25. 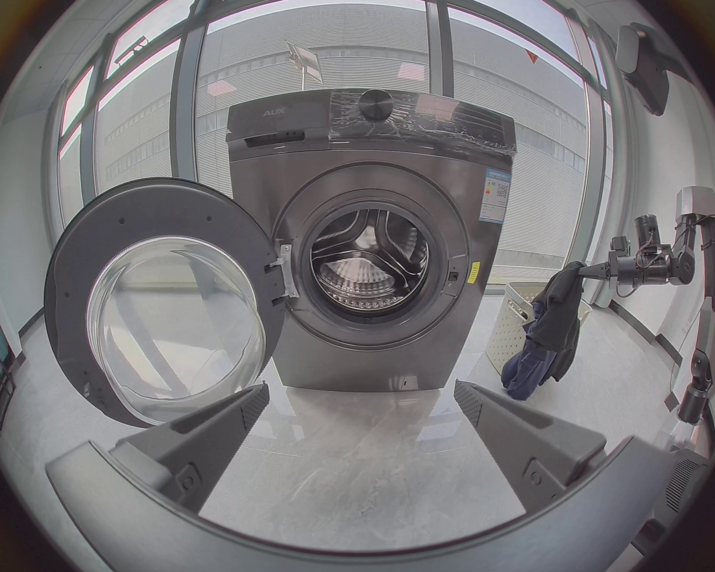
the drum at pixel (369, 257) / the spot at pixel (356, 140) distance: 440 mm
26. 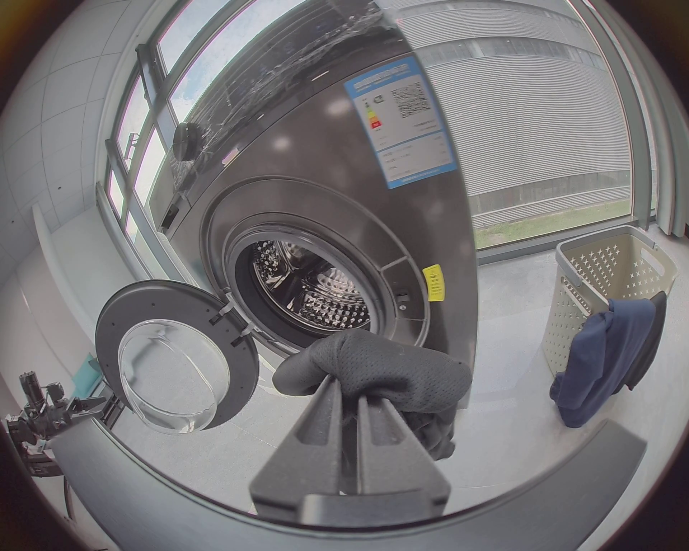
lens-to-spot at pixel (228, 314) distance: 394 mm
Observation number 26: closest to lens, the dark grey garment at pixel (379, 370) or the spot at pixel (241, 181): The dark grey garment at pixel (379, 370)
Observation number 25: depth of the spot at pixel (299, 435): 505 mm
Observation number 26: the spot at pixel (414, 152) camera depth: 142 mm
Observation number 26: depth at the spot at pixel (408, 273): 220 mm
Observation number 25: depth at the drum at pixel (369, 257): 711 mm
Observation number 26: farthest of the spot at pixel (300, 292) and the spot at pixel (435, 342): The spot at pixel (300, 292)
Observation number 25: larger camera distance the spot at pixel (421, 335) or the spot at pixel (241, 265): The spot at pixel (421, 335)
